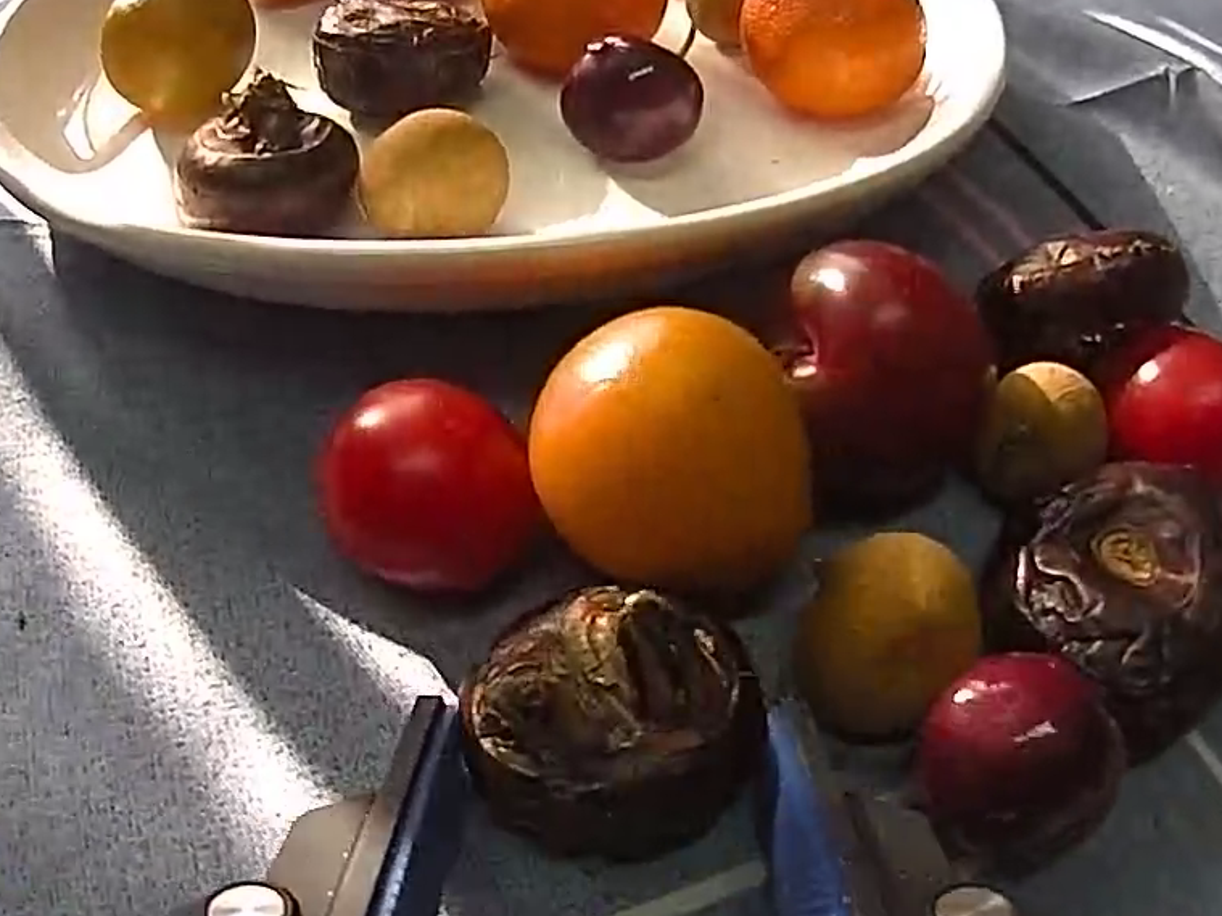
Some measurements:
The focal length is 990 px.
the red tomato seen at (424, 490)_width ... 31 mm.
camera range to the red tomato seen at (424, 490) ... 127 mm.
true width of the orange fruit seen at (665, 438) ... 35 mm.
